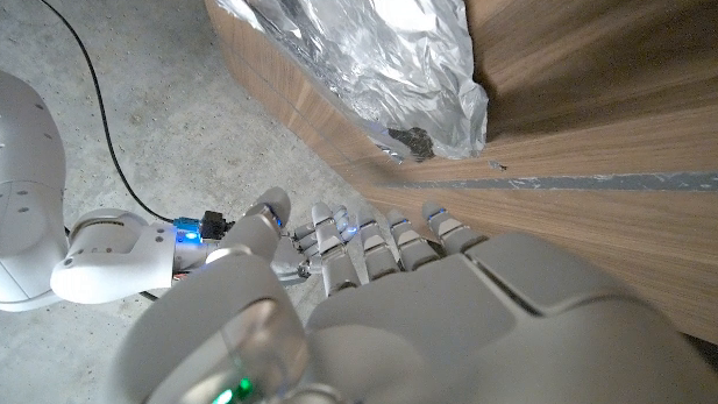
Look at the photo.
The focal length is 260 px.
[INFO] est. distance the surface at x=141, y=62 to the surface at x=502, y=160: 918 mm.
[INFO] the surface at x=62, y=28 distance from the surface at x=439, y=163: 973 mm.
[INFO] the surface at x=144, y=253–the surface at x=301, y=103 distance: 392 mm.
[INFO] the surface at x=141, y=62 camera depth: 705 mm.
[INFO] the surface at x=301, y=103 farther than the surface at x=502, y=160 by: 268 mm.
